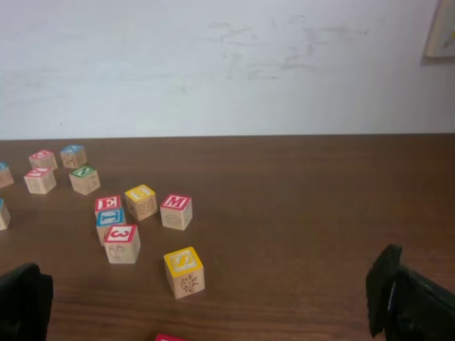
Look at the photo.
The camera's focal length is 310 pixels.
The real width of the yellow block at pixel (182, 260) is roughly 1.2 in.
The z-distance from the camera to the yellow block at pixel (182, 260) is 11.6 in.
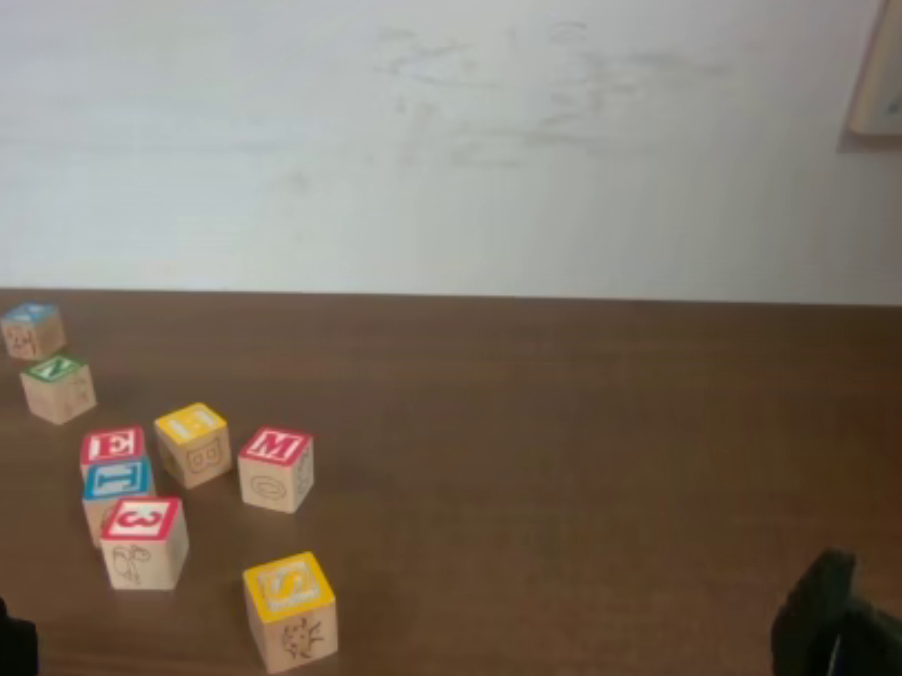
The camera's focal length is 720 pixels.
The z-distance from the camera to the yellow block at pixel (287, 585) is 11.5 in.
